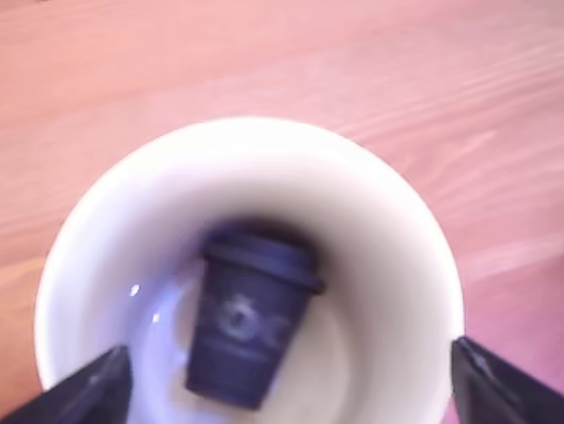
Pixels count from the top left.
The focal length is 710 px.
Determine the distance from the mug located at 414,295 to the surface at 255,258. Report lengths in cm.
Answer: ~4.3 centimeters
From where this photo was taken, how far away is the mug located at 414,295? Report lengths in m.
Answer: ~0.150 meters
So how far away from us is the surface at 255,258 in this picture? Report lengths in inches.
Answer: ~6.9 inches
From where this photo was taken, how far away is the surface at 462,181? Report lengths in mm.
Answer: ~239 millimeters
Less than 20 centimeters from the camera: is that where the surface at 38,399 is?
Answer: yes
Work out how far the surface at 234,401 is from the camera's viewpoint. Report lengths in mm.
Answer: ~179 millimeters
